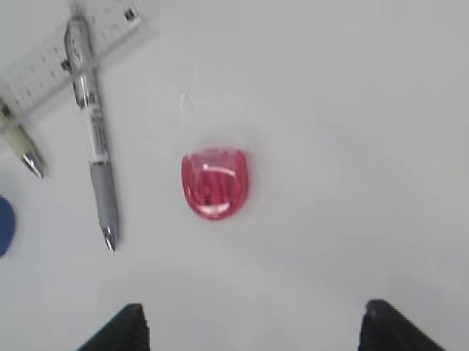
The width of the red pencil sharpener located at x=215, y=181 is 0.038 m.
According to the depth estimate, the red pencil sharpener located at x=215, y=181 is 0.274 m from the camera.
